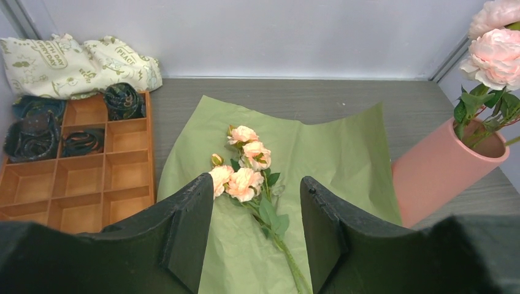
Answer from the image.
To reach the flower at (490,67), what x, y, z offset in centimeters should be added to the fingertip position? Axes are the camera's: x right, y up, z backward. (27.0, 11.3, -15.4)
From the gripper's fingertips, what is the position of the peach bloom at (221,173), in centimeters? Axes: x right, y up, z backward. (-7.6, -3.1, -38.6)
